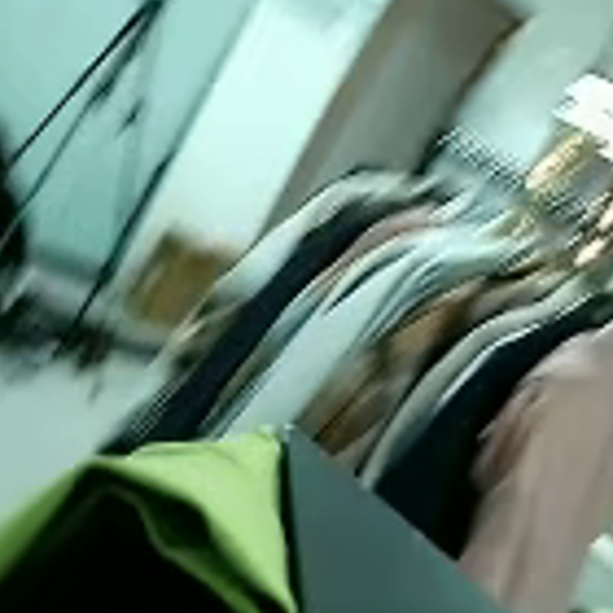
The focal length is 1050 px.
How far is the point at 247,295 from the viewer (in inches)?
56.44

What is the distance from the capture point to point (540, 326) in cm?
122.1

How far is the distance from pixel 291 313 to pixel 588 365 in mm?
380

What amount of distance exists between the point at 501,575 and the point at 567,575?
20.6 cm

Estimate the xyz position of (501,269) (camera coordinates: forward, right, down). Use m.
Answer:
(1.252, 0.229, -0.044)

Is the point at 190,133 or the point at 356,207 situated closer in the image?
the point at 356,207

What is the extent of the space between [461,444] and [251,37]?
403.3 cm

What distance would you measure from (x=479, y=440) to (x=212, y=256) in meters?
4.086

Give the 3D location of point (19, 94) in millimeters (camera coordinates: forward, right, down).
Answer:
(4805, -1324, -983)

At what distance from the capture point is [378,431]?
1224 millimetres

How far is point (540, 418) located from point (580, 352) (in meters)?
0.094

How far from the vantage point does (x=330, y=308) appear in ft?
4.242

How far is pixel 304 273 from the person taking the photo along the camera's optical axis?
138.2 cm

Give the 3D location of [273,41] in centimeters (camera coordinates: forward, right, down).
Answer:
(498.8, -15.6, -125.7)

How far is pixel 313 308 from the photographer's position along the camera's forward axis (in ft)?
4.424

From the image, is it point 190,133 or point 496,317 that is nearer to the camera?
point 496,317

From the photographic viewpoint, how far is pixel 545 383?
1.204 m

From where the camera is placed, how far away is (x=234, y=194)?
5176 mm

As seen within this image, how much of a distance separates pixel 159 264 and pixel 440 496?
13.460ft

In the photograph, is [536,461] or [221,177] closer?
[536,461]

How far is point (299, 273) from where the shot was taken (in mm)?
1385
